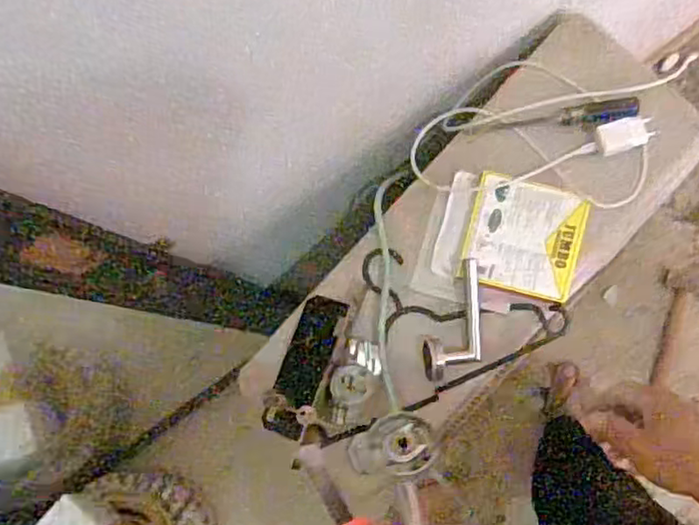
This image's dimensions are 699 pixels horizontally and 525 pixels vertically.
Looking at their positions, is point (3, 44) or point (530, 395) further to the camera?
point (530, 395)

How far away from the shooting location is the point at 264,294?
35.35 inches

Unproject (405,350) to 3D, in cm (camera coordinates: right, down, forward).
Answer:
(7.1, 10.7, 77.7)

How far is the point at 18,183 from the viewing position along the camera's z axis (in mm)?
674

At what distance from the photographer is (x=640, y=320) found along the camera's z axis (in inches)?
45.22

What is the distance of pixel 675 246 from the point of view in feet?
3.820

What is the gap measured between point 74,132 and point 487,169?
1.428 feet

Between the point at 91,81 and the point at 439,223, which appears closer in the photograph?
the point at 91,81

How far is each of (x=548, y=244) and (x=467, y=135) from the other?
0.169m

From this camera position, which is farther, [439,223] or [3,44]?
[439,223]

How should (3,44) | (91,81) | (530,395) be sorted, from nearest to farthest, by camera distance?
(3,44) → (91,81) → (530,395)

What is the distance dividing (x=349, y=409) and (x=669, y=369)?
714mm

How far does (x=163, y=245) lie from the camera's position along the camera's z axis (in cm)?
78.9

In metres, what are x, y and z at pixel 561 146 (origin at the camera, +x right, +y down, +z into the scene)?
(0.262, -0.140, 0.776)

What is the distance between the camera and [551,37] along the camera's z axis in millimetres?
814

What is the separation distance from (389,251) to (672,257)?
67.3 centimetres

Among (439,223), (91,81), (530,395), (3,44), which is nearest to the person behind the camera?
(3,44)

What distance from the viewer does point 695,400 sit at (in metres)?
1.094

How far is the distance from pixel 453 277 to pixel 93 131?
0.405 meters

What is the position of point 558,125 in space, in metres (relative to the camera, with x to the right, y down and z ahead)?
(0.257, -0.165, 0.776)

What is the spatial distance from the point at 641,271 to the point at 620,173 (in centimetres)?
49.0

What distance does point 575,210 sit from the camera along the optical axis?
2.455ft

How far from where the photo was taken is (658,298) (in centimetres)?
115.2
